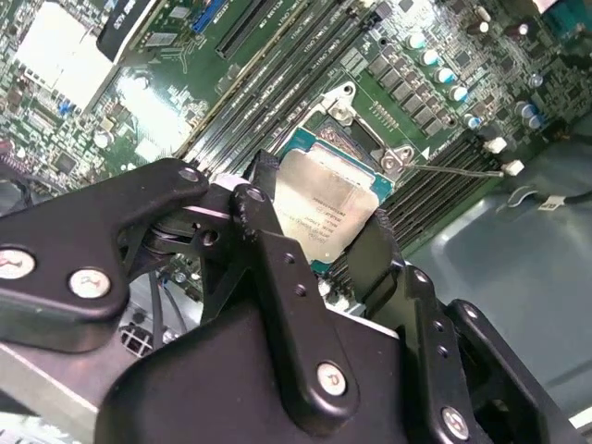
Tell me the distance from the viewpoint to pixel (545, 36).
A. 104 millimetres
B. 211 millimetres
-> B. 211 millimetres
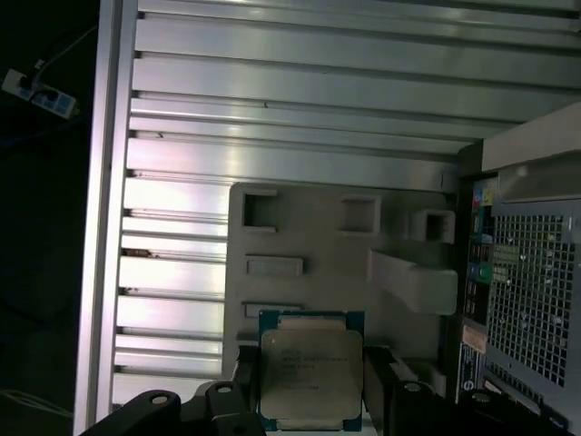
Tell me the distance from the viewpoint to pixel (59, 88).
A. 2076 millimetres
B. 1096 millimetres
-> B. 1096 millimetres
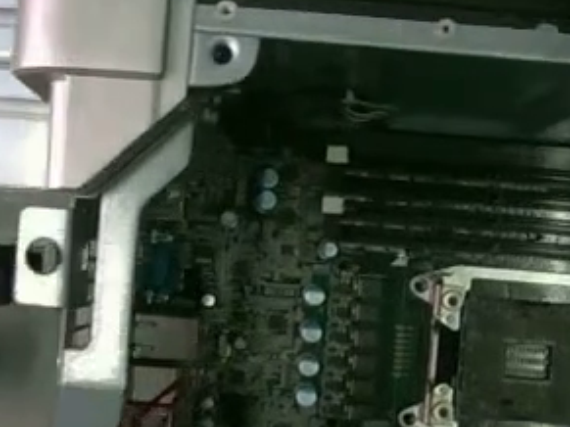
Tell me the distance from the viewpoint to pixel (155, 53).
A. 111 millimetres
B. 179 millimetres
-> B. 179 millimetres
